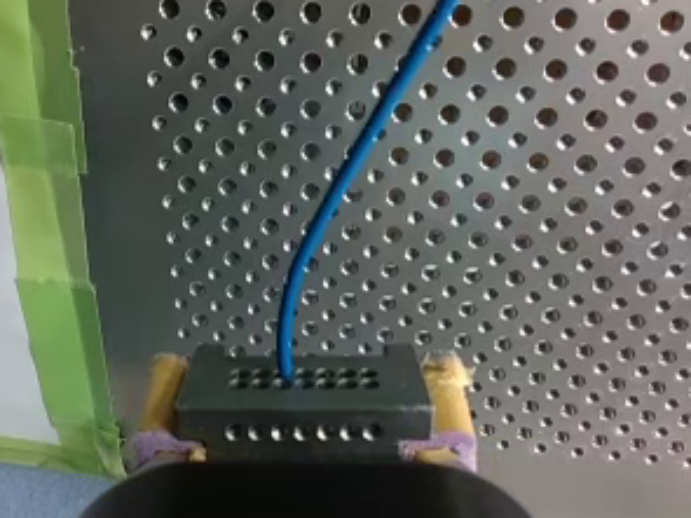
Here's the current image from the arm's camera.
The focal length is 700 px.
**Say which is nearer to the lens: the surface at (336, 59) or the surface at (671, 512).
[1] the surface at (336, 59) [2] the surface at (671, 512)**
1

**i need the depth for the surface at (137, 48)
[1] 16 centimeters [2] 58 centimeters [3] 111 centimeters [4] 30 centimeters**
4

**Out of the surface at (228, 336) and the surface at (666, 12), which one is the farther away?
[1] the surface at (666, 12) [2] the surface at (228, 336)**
2

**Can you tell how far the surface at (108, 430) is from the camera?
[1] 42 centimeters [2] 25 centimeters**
1

